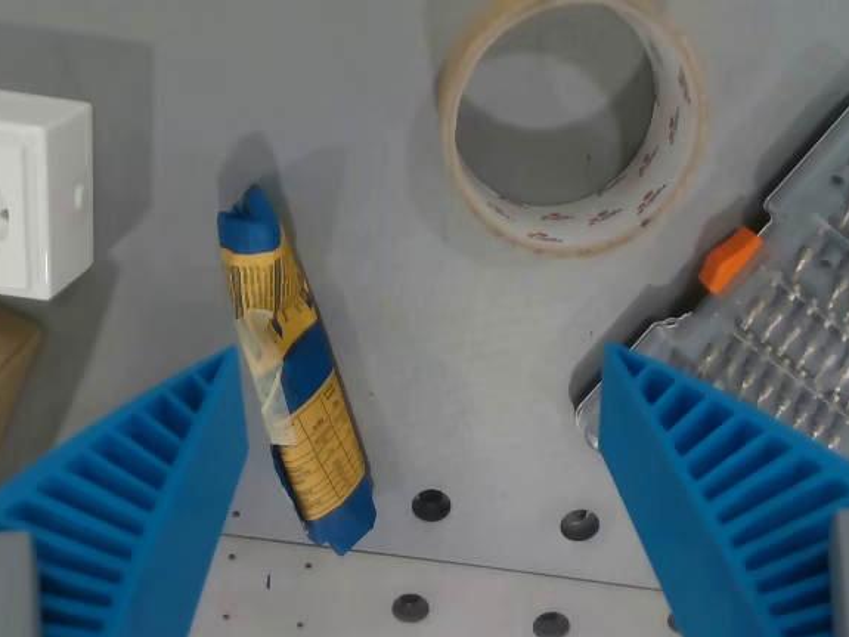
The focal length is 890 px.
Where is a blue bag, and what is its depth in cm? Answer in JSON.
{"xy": [294, 387], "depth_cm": 34.9}
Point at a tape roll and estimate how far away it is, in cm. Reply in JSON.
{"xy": [575, 126], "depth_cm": 33.9}
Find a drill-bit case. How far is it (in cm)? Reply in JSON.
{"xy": [784, 325], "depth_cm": 35.6}
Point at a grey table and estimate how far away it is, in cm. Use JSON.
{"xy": [430, 325], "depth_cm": 37.3}
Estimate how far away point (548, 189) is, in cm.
34.9
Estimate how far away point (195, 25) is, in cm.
32.1
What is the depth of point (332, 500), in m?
0.370
